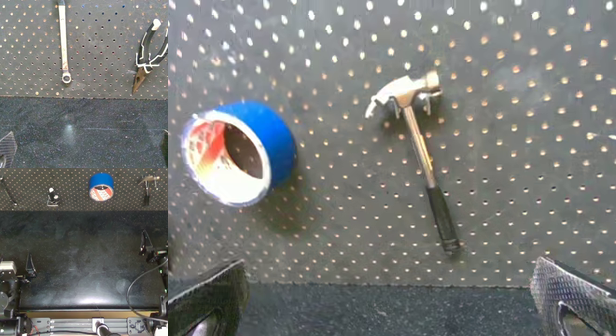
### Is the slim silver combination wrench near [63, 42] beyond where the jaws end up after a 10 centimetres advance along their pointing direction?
yes

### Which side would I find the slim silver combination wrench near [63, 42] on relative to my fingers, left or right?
left

